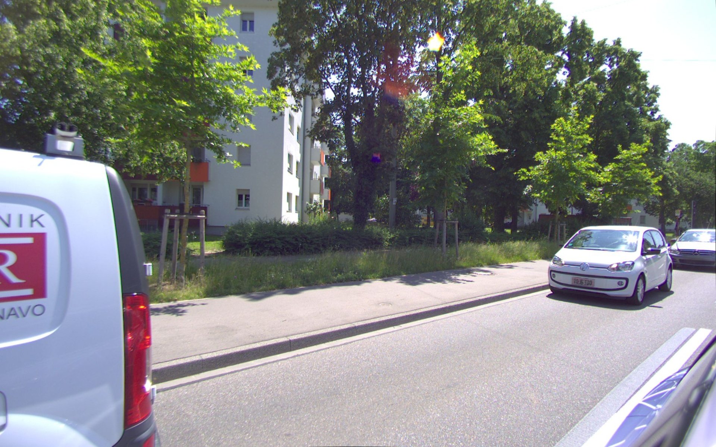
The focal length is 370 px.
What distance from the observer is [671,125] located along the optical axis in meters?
32.5

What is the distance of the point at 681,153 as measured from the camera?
147 feet

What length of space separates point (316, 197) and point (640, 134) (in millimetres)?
27824

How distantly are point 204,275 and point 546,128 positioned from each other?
21.4m

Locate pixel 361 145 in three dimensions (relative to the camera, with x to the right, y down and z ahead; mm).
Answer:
(335, -2709, 14162)

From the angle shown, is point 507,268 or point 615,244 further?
point 507,268

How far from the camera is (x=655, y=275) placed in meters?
7.50

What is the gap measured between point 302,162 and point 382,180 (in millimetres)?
17748

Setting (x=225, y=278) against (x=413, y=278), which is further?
(x=413, y=278)

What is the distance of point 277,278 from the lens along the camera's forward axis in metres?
7.20

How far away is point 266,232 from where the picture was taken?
11.7 metres

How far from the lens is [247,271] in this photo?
7272 millimetres

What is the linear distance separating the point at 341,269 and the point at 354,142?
23.8ft

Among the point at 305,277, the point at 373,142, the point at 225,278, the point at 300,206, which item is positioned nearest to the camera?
the point at 225,278

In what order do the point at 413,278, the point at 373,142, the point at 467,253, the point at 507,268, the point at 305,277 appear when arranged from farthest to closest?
the point at 373,142
the point at 467,253
the point at 507,268
the point at 413,278
the point at 305,277

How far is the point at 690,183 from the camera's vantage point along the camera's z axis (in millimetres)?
42103

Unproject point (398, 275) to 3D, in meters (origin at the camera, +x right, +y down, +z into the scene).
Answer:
(1.10, 1.30, 8.92)

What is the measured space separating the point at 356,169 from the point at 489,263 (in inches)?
244

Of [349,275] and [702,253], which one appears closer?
[349,275]

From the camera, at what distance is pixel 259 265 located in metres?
7.76

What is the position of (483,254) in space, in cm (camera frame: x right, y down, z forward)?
(423, 111, 1202)

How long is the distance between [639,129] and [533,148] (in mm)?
14586

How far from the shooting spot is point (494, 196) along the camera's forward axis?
912 inches
